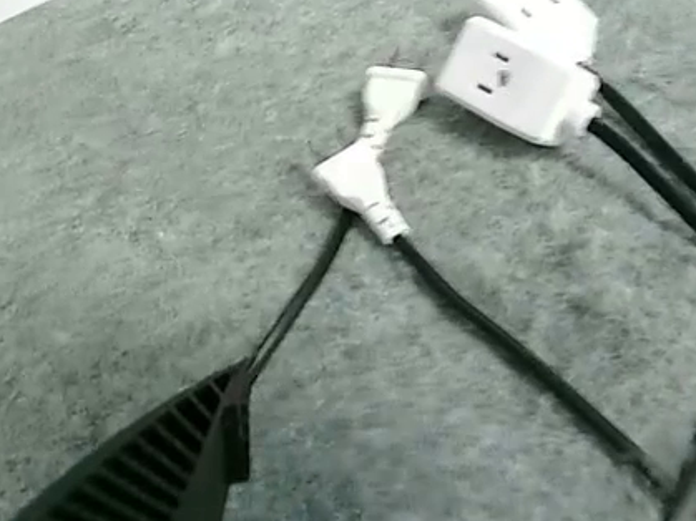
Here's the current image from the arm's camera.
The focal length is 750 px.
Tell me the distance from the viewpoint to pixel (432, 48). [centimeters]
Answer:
Somewhere near 31.8 cm.
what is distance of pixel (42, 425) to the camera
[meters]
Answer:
Approximately 0.246 m.
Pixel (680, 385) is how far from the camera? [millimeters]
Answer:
215 mm.
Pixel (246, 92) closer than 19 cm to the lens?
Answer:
No.
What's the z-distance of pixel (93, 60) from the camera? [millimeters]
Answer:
Roughly 367 mm.
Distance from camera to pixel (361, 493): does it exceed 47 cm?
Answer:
No.
